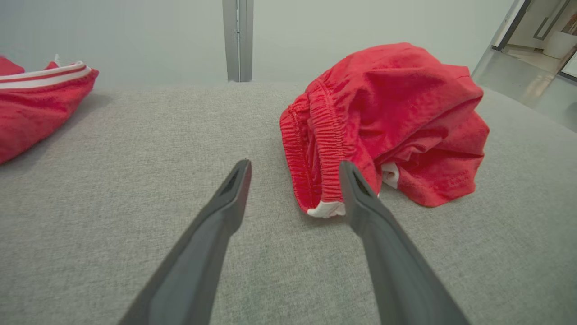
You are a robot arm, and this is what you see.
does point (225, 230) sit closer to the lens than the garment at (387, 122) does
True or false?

True

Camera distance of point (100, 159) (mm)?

Around 191 millimetres

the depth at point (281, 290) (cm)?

Around 13.3 centimetres

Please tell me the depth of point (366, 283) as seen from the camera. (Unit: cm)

Around 14.3 centimetres

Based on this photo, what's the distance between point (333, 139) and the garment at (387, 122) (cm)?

Around 4.2 centimetres

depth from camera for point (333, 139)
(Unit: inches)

Around 5.6 inches

